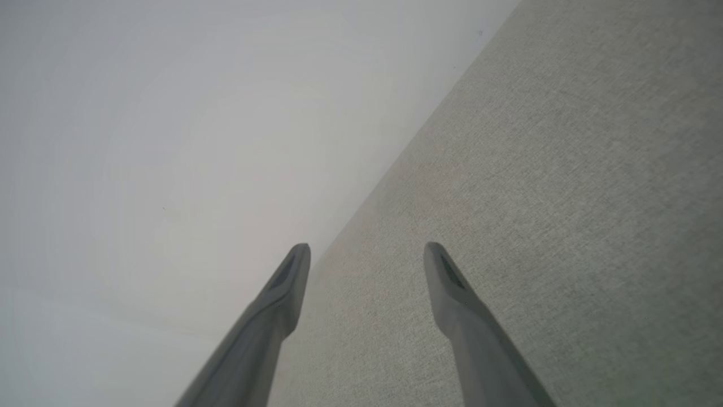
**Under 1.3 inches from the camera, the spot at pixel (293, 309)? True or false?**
false

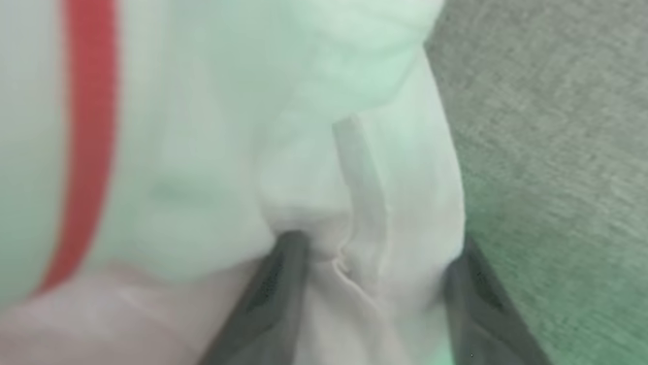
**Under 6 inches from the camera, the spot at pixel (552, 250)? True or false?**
true

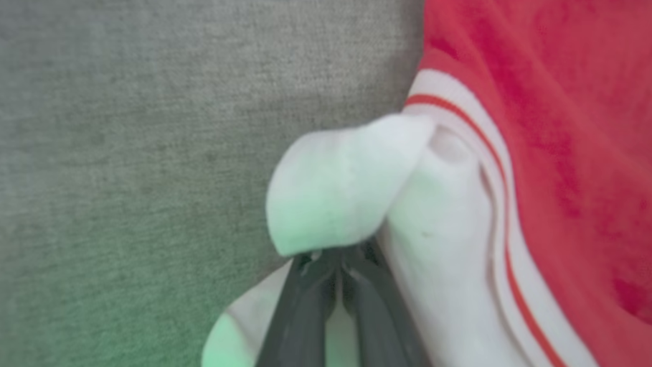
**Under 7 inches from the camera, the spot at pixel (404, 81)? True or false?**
true

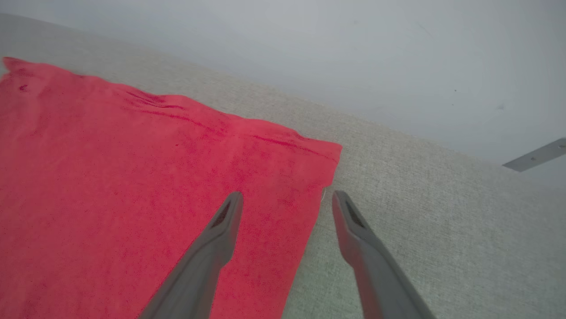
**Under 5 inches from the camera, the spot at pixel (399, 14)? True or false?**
false

